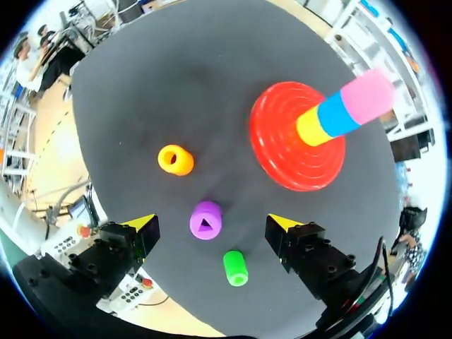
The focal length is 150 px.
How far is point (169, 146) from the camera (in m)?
0.143
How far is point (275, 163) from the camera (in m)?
0.174
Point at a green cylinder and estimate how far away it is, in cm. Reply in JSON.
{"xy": [234, 263], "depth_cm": 15.4}
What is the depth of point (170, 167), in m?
0.141
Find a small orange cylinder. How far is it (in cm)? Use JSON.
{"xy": [178, 166], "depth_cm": 14.2}
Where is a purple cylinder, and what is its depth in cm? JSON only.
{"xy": [206, 217], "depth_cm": 13.6}
